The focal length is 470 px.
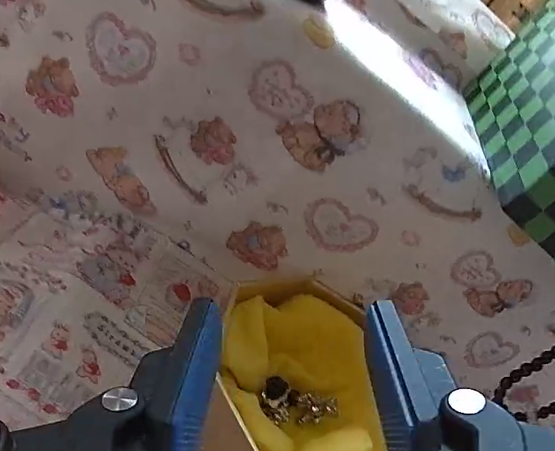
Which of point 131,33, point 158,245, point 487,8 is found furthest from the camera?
point 487,8

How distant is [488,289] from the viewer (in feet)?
0.76

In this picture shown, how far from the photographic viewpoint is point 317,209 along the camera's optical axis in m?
0.22

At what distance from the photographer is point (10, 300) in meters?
0.18

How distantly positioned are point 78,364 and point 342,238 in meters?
0.14

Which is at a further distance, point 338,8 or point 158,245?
point 158,245

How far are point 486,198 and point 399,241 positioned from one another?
1.87 inches

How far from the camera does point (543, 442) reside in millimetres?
69

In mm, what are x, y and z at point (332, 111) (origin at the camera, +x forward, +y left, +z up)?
(191, -23, 48)

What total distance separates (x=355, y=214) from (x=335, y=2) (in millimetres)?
112

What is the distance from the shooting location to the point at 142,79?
0.644 feet

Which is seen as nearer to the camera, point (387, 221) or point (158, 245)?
point (387, 221)

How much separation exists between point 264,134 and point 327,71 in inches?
1.62

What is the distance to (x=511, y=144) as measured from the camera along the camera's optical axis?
7.67 inches

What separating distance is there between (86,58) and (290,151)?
10.5 centimetres

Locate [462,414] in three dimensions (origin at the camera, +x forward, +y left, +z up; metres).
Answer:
(0.077, -0.034, -0.035)

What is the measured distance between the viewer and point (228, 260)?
25.0 centimetres

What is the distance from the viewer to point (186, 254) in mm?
252

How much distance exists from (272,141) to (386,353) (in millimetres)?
126

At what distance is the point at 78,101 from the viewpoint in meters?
0.21

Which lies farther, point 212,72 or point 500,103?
point 500,103

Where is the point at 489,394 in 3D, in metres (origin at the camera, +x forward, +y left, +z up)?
(0.287, -0.145, -0.119)

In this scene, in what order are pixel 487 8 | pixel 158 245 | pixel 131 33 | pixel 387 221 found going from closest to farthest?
pixel 131 33, pixel 387 221, pixel 158 245, pixel 487 8
